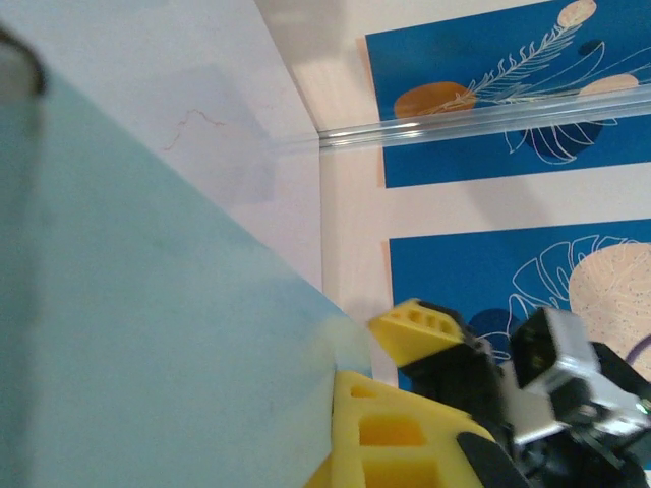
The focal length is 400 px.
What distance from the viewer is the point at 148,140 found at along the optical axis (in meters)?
0.270

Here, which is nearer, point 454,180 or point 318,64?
point 318,64

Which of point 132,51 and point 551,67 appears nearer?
point 132,51

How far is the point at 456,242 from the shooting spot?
79.0cm

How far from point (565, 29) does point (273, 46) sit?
450 mm

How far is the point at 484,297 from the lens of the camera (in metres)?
0.753

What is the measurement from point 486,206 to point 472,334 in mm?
570

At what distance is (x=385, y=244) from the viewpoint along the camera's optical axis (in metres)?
0.817

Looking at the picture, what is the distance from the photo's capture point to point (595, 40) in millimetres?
634

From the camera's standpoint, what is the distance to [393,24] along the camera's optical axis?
23.40 inches

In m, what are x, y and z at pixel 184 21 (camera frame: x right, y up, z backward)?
(-0.118, 0.185, -0.330)

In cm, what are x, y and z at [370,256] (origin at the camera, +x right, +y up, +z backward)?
(9.1, -2.7, -81.6)

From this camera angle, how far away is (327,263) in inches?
32.56

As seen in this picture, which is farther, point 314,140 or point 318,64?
point 314,140

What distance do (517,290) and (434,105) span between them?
1.288ft

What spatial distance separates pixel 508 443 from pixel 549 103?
29.61 inches

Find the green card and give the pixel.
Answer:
(153, 305)

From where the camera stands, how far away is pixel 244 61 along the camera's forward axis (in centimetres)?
45.5
